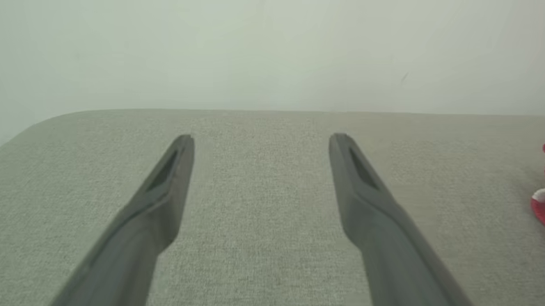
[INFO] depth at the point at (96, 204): 11.5 inches
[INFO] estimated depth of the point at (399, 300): 2.7 inches
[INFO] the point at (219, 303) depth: 8.6 inches
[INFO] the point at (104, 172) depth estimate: 13.1 inches
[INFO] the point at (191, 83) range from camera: 24.3 inches
